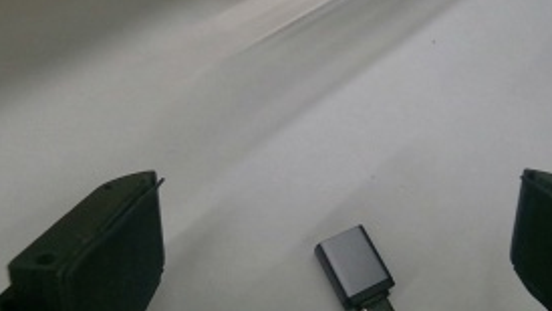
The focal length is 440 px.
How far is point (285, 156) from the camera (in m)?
0.134
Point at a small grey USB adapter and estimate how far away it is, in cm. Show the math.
Location: (347, 253)
Edges: (336, 294), (386, 267)
Size in pixels = sqrt((386 - 336)^2 + (294 - 267)^2) = 57 px
Physical size: about 1.5 cm
Depth = focal length * physical size / size in pixels = 440 * 1.5 / 57 = 11.6 cm
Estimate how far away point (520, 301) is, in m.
0.121
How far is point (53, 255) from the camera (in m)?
0.061
